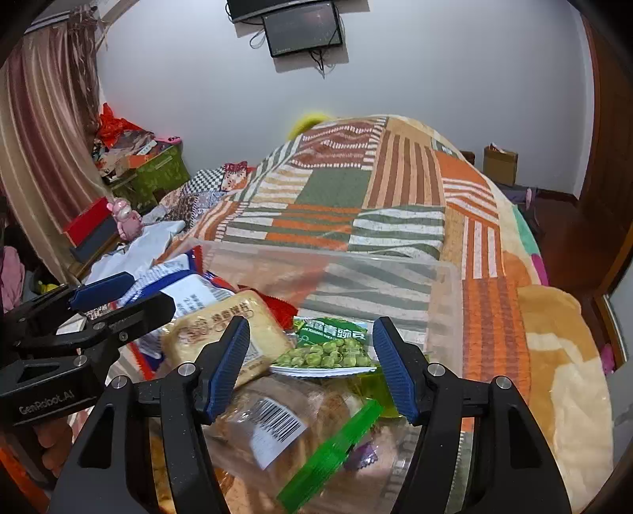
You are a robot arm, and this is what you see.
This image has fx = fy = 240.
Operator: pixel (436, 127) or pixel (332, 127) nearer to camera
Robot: pixel (332, 127)
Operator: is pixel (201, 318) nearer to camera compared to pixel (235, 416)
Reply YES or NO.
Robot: NO
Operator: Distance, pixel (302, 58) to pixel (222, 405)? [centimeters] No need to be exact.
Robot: 152 centimeters
